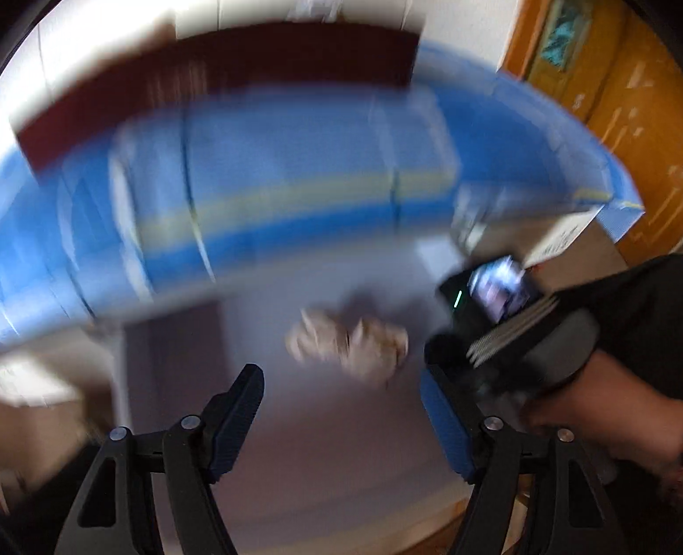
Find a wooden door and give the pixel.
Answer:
[629, 99]

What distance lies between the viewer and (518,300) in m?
0.17

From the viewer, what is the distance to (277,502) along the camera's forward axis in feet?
0.70

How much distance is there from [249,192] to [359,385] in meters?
0.26

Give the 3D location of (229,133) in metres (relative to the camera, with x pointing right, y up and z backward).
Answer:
(-0.054, 0.070, -0.110)

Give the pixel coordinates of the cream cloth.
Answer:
(348, 345)

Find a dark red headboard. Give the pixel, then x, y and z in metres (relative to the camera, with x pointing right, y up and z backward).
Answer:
(212,77), at (-0.063, 0.101, -0.096)

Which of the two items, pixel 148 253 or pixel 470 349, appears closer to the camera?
pixel 148 253

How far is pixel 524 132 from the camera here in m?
0.18

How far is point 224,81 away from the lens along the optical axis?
10.1 centimetres

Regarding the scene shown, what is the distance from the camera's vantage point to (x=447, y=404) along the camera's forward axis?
0.271 feet

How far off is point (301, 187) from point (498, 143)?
0.491 feet

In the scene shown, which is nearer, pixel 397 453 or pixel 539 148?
pixel 539 148

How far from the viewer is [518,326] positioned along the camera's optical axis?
15.3 cm

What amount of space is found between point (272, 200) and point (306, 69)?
0.245ft

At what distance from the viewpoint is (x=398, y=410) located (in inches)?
11.31

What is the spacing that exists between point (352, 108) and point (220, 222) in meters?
0.09

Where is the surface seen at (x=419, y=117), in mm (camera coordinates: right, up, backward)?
(47, 97, -138)

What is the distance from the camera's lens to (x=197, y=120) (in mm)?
106

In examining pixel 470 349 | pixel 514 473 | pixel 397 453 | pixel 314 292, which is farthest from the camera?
pixel 314 292

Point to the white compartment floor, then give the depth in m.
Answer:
(300, 428), 0.268 m
